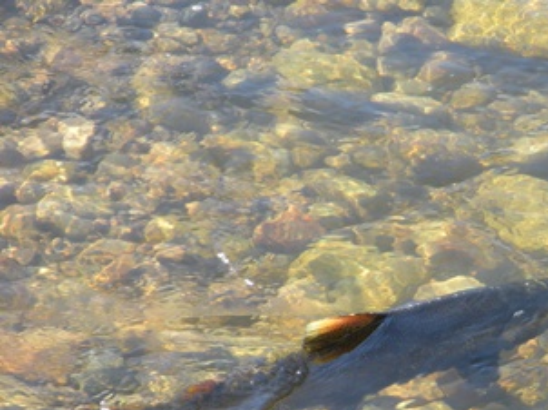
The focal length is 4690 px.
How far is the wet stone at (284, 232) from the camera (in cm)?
698.8
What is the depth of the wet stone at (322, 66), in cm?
745.5
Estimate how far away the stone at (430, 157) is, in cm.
717.9
